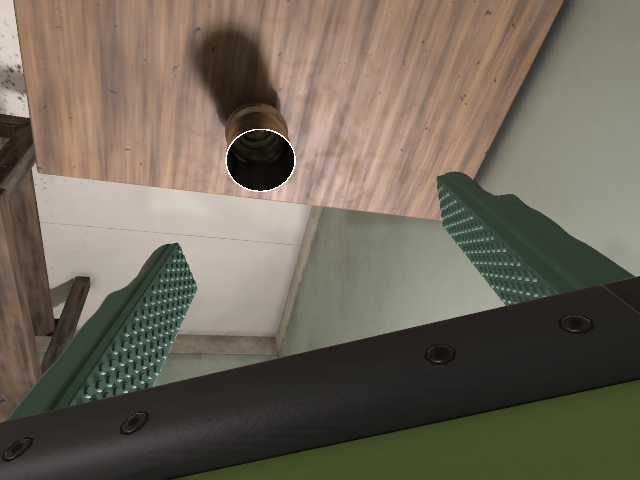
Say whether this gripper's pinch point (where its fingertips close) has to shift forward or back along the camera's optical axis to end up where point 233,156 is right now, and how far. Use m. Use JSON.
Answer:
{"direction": "forward", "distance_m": 0.326}

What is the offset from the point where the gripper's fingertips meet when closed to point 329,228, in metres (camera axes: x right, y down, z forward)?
(0.034, -0.035, 1.200)

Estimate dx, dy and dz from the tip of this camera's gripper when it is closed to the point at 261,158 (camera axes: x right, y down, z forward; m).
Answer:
(-0.071, -0.102, 0.367)

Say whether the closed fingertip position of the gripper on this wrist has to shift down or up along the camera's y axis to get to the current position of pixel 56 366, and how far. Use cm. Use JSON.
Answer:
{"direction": "down", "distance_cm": 3.6}

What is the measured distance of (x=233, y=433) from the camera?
2.49 inches

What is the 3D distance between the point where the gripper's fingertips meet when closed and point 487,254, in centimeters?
7.6

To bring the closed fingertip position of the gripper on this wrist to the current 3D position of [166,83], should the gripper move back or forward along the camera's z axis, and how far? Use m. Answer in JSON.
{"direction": "forward", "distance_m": 0.316}

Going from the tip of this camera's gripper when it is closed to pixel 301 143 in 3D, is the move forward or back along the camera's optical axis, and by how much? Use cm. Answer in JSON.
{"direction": "forward", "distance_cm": 39.2}

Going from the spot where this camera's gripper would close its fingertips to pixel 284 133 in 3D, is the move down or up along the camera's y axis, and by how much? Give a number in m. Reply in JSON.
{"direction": "up", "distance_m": 0.114}

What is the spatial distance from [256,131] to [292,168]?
106mm

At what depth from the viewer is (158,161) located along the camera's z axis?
55.8cm

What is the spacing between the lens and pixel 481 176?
2.193 ft

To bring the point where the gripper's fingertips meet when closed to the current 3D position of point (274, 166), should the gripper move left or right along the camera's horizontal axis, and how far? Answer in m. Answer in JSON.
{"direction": "left", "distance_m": 0.051}

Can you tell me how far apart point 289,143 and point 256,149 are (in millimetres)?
105

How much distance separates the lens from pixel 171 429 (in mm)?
67

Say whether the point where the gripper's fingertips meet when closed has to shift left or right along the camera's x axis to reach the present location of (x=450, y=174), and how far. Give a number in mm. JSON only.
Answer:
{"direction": "right", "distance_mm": 55}

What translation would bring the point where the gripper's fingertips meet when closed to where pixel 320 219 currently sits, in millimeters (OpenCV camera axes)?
(5, -68, 1307)

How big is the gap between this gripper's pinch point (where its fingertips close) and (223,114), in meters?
0.399

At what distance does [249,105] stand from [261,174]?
80mm

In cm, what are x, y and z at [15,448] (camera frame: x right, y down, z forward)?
(-5.1, 3.5, 7.2)
